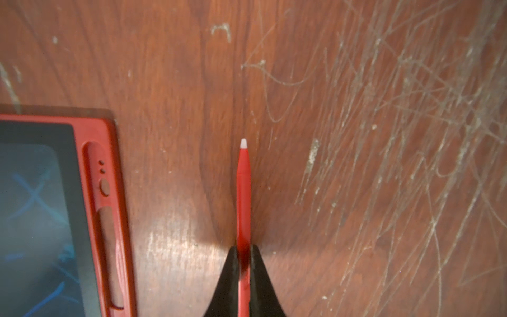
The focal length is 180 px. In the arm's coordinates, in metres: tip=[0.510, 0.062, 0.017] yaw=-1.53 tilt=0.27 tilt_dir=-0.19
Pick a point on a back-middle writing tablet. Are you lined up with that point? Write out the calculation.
Back-middle writing tablet: pixel (35, 219)
Going straight down, the gripper lands at: (247, 255)
Error right in the image ≈ -0.104 m
Error up in the image ≈ 0.021 m
Image right, in the arm's axes = (cos(yaw), sin(yaw)) = (cos(-1.53), sin(-1.53)) = (0.041, -0.999)
Image up, in the arm's axes = (-sin(yaw), cos(yaw)) = (0.999, 0.041)
Move = error right × image right + error up × image up = -0.104 × (0.041, -0.999) + 0.021 × (0.999, 0.041) = (0.017, 0.105) m
New position = tip + move = (0.510, 0.062) + (0.017, 0.105) = (0.527, 0.167) m
Length of the move = √(0.017² + 0.105²) = 0.106 m
Lined up (within 0.02 m)? 0.106 ≥ 0.02, so no
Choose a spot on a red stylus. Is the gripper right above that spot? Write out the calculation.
Red stylus: pixel (243, 192)
Going straight down, the gripper lands at: (247, 255)
Error right in the image ≈ -0.003 m
Error up in the image ≈ 0.036 m
Image right, in the arm's axes = (cos(yaw), sin(yaw)) = (cos(-1.53), sin(-1.53)) = (0.041, -0.999)
Image up, in the arm's axes = (-sin(yaw), cos(yaw)) = (0.999, 0.041)
Move = error right × image right + error up × image up = -0.003 × (0.041, -0.999) + 0.036 × (0.999, 0.041) = (0.036, 0.004) m
New position = tip + move = (0.510, 0.062) + (0.036, 0.004) = (0.546, 0.066) m
Length of the move = √(0.036² + 0.004²) = 0.036 m
Lined up (within 0.02 m)? 0.036 ≥ 0.02, so no
